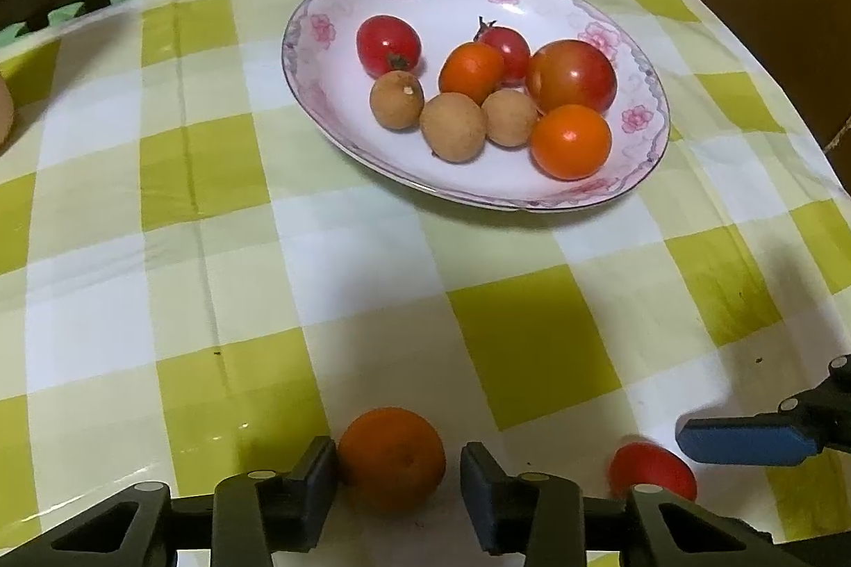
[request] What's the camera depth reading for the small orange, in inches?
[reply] 5.6 inches
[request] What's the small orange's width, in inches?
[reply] 1.2 inches
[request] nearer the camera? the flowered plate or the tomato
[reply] the tomato
